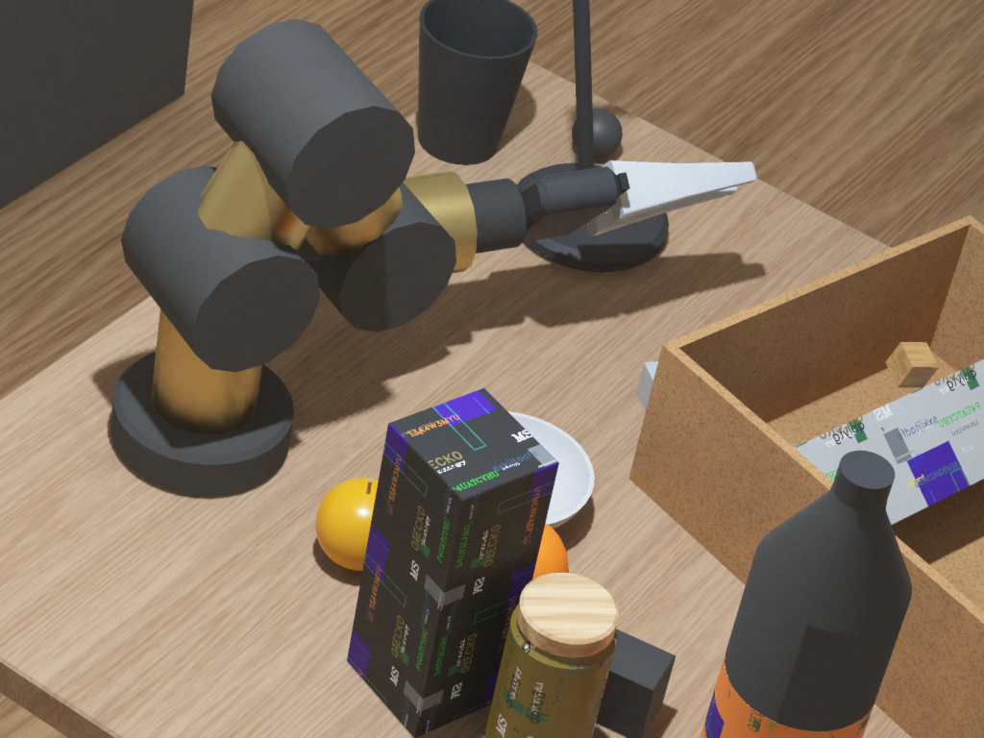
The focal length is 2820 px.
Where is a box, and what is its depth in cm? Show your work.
Location: (448, 557)
Opposite edges: (366, 548), (532, 577)
Apparent span = √((532 − 366)² + (577 − 548)²) = 169 px
Physical span ≈ 10.1 cm
Distance = focal length × physical span ÷ apparent span = 2820 × 10.1 ÷ 169 = 168.5 cm
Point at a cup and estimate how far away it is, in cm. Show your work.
Location: (470, 75)
Opposite edges: (418, 81), (520, 83)
Apparent span = √((520 − 418)² + (83 − 81)²) = 102 px
Physical span ≈ 7.8 cm
Distance = focal length × physical span ÷ apparent span = 2820 × 7.8 ÷ 102 = 215.6 cm
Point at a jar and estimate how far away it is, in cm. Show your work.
Location: (554, 660)
Opposite edges: (503, 649), (608, 673)
Apparent span = √((608 − 503)² + (673 − 649)²) = 108 px
Physical span ≈ 6.3 cm
Distance = focal length × physical span ÷ apparent span = 2820 × 6.3 ÷ 108 = 164.5 cm
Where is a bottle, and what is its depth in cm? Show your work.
Location: (817, 616)
Opposite edges: (747, 583), (899, 629)
Apparent span = √((899 − 747)² + (629 − 583)²) = 159 px
Physical span ≈ 8.6 cm
Distance = focal length × physical span ÷ apparent span = 2820 × 8.6 ÷ 159 = 152.5 cm
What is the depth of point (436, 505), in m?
1.609
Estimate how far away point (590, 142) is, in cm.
207.9
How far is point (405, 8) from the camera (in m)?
3.834
